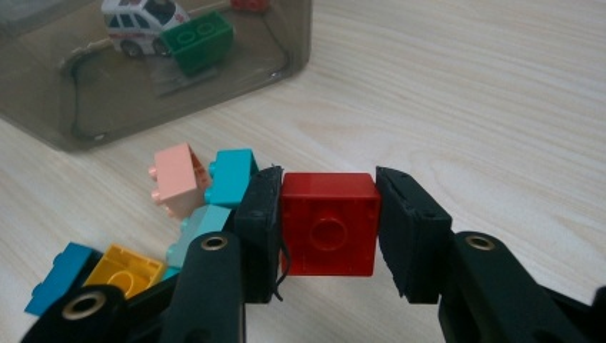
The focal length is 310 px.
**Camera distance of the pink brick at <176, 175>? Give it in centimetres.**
Relative to the camera, the pink brick at <176, 175> sits at a depth of 16.2 centimetres.

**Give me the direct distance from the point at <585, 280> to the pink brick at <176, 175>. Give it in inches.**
As the crow flies, the point at <585, 280> to the pink brick at <176, 175> is 8.3 inches.

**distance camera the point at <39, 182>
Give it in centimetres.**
The point at <39, 182> has a depth from the camera of 20.5 centimetres.

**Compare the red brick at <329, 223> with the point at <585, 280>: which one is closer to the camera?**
Of the point at <585, 280> and the red brick at <329, 223>, the one nearer the lens is the red brick at <329, 223>.

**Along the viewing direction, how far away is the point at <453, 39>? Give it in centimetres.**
From where the picture was taken, the point at <453, 39> is about 24.8 centimetres away.

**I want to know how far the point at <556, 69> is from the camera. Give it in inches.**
Measured from the camera, the point at <556, 69> is 8.8 inches away.

